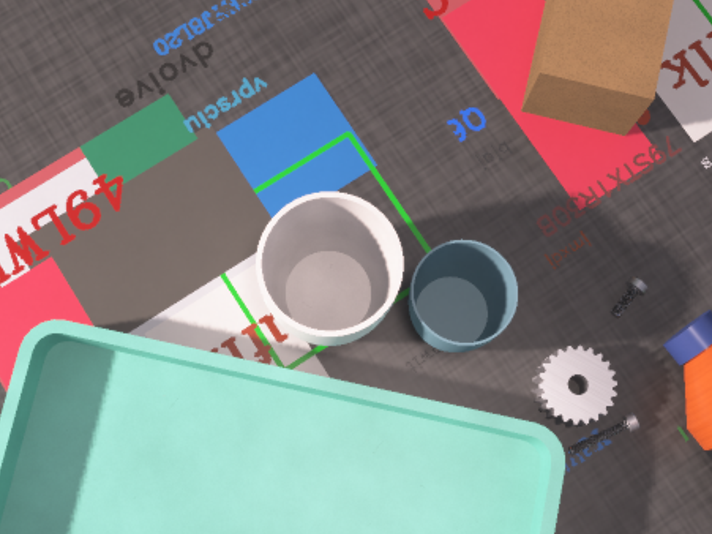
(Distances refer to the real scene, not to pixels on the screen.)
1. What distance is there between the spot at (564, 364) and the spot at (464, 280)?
6.9 centimetres
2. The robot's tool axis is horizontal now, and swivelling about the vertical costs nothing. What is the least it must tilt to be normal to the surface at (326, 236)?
12°
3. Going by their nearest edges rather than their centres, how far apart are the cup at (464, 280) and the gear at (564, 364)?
3.0 centimetres
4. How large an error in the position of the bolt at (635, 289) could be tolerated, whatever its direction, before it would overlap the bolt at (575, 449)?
5.0 centimetres
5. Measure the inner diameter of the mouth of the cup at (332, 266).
6.5 centimetres
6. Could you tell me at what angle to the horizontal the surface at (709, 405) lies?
60°
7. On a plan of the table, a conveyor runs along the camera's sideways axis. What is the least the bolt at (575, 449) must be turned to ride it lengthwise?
25°
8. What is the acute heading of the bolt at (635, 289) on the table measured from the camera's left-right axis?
51°
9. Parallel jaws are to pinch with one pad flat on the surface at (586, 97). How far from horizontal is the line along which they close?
0°
